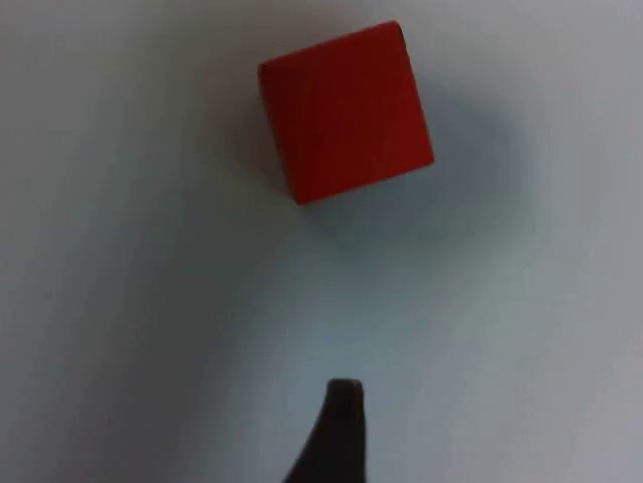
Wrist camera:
What's the grasp width for the cube near (347, 112)? Measure in centimeters. Number only.
5.1
What distance separates the cube near (347, 112) from the camera? Measure in centimeters. Number only.
20.7
